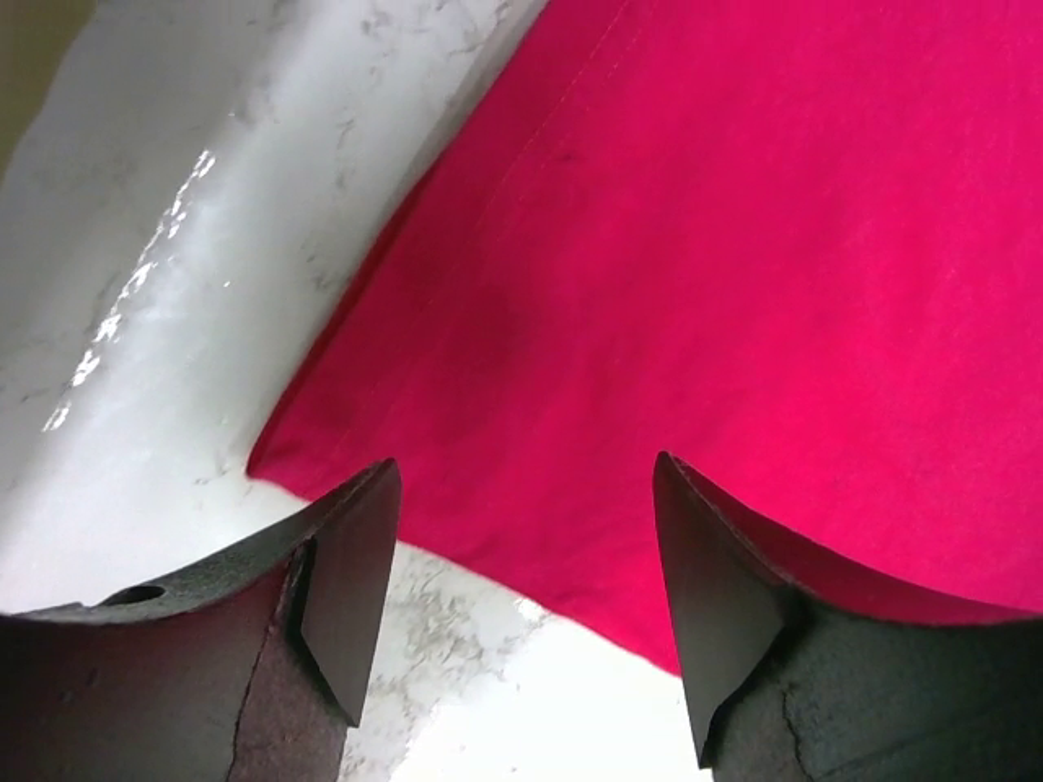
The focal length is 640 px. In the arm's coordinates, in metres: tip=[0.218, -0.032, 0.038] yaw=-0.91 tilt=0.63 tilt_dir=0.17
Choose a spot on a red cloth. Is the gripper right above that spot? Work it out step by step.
Red cloth: pixel (729, 235)
Going straight down, the gripper lands at: (486, 423)
Gap right in the image: about 0.074 m
Gap up in the image: about 0.049 m
Image right, in the arm's axes = (cos(yaw), sin(yaw)) = (cos(-0.91), sin(-0.91)) = (0.614, -0.790)
Image up, in the arm's axes = (-sin(yaw), cos(yaw)) = (0.790, 0.614)
Move = gap right * image right + gap up * image up = 0.074 * (0.614, -0.790) + 0.049 * (0.790, 0.614) = (0.084, -0.028) m
New position = tip + move = (0.218, -0.032) + (0.084, -0.028) = (0.302, -0.060) m
Length of the move = sqrt(0.084^2 + (-0.028)^2) = 0.089 m
Lined up (within 0.02 m)? 0.089 >= 0.02, so no
